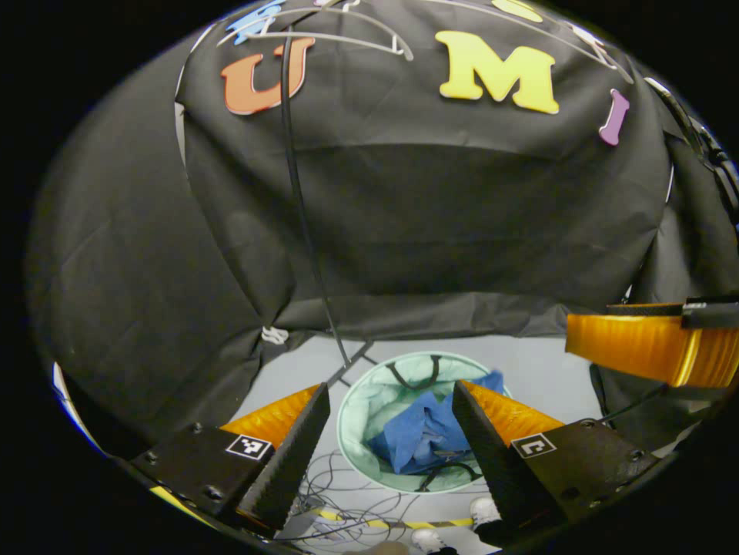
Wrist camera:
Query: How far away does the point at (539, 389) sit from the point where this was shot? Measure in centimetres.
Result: I'd estimate 65 cm.
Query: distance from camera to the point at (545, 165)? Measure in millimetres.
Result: The point at (545, 165) sits about 445 mm away.
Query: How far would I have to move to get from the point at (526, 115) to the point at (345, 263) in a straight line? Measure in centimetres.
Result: It comes to 72 cm.
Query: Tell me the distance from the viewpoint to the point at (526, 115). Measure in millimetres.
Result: About 365 mm from the camera.
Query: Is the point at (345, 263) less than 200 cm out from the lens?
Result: Yes.
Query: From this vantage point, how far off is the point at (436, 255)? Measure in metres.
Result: Close to 0.71 m.
